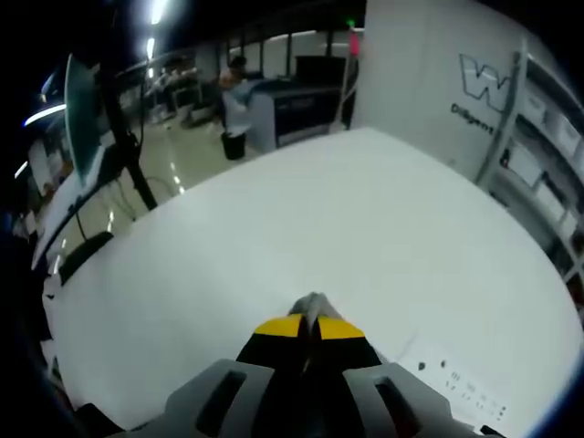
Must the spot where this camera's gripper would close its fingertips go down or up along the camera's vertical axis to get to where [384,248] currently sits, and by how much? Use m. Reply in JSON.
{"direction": "up", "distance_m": 0.026}

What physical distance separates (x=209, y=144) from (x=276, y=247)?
255.0 centimetres

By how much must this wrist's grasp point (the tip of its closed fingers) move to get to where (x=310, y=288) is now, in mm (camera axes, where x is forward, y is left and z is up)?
(94, 5, -16)

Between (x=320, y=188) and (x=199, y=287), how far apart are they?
26.3cm

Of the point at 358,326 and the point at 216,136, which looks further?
the point at 216,136

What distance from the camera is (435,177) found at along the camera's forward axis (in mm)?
435

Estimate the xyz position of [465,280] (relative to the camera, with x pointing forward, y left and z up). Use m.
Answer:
(0.225, -0.260, -0.084)

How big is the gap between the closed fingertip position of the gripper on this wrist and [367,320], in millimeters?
103

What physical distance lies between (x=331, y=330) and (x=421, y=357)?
6.75 inches

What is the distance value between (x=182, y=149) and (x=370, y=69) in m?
2.601

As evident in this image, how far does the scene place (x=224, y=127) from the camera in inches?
83.35

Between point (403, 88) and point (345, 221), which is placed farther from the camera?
point (403, 88)

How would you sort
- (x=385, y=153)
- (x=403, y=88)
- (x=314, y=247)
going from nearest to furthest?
(x=314, y=247)
(x=385, y=153)
(x=403, y=88)

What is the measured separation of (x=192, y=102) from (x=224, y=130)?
1.968 meters

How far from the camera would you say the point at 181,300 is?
0.195 m

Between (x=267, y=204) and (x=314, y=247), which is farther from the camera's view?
(x=267, y=204)

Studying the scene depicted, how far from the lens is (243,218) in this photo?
293mm

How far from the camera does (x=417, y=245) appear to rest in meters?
0.271

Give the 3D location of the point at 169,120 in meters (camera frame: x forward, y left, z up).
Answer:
(2.987, 3.006, 2.378)

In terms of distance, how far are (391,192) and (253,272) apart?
0.998 ft

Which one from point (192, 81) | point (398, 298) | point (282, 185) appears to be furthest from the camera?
point (192, 81)

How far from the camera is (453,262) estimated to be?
0.821ft

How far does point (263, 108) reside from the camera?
1.562 meters

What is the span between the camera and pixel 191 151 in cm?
207.9

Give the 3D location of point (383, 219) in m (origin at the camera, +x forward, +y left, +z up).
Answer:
(0.307, -0.131, 0.015)

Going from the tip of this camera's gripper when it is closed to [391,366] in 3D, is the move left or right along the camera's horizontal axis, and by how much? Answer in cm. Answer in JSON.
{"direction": "right", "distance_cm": 2.2}

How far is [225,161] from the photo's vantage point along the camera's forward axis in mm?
1847
